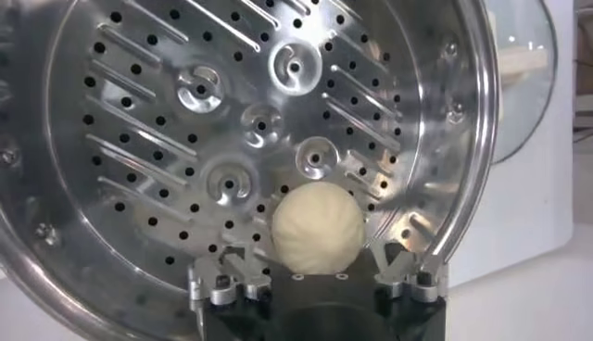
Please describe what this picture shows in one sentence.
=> A robotic gripper is positioned over a shiny metal steamer with a perforated base, in which a single pale, round bun rests, while a glass lid is partly visible to the right.
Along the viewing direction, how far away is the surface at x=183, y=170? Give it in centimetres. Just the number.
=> 23.1
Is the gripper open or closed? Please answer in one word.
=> Open
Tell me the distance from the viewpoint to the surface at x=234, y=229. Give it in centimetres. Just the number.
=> 24.9
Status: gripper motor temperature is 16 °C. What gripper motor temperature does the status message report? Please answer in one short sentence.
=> The reported gripper motor temperature is 16 °C.
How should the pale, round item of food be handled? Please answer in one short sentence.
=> It should be grasped gently so that its soft surface is not crushed.
